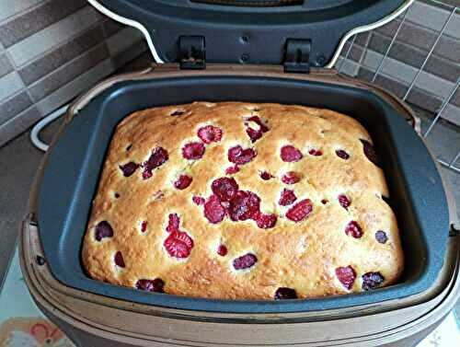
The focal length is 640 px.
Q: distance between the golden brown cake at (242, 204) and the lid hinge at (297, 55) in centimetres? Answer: 15.0 centimeters
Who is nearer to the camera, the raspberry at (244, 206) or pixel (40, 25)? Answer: the raspberry at (244, 206)
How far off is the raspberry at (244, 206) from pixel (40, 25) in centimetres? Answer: 33.6 centimeters
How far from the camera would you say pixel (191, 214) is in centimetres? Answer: 50.6 centimeters
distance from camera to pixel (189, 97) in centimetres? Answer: 58.6 centimeters
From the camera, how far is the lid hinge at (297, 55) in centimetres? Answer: 56.6 centimeters
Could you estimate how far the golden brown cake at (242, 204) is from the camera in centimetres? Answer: 50.9 centimeters
